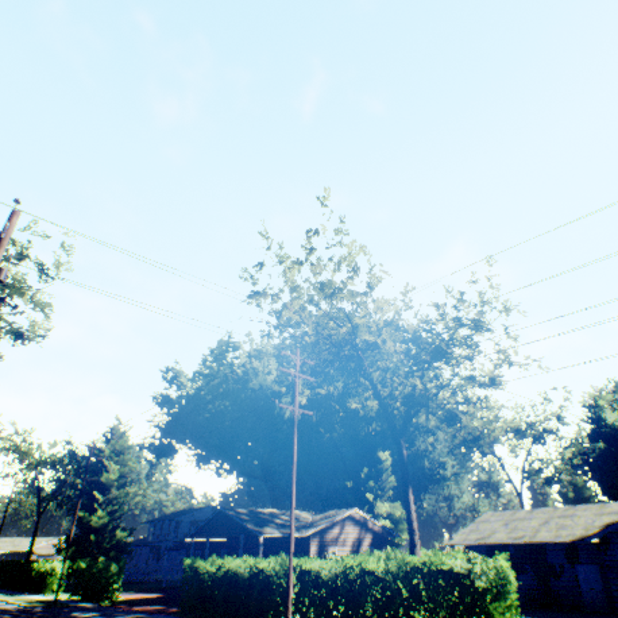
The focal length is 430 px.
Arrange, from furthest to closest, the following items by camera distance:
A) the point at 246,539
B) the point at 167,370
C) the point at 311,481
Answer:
the point at 167,370 > the point at 311,481 > the point at 246,539

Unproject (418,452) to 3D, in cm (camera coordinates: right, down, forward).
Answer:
(1742, 2299, 6515)

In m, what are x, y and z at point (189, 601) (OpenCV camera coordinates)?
(-6.74, 17.01, 24.69)

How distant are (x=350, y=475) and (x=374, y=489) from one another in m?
4.38

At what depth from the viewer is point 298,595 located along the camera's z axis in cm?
1864

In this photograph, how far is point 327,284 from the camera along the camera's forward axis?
106ft

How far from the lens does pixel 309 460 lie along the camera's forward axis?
57751mm

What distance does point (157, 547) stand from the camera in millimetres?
67990

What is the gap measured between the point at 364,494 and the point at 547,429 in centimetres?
2487

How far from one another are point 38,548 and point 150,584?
42227 millimetres

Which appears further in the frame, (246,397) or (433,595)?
(246,397)

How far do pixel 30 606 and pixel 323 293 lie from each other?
3140 cm

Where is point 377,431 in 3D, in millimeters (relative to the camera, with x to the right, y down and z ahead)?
(9768, 17559, 58888)

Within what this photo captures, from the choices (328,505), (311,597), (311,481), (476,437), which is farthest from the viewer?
(311,481)

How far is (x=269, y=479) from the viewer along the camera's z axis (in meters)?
66.5

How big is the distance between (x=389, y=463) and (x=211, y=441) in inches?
1075

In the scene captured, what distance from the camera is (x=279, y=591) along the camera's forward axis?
19.4 metres

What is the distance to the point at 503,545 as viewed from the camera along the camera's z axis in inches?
1032

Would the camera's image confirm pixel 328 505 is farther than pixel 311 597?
Yes

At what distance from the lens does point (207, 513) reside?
2713 inches

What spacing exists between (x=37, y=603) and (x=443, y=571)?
1347 inches

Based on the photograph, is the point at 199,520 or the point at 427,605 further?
the point at 199,520

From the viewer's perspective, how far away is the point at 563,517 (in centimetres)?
2639
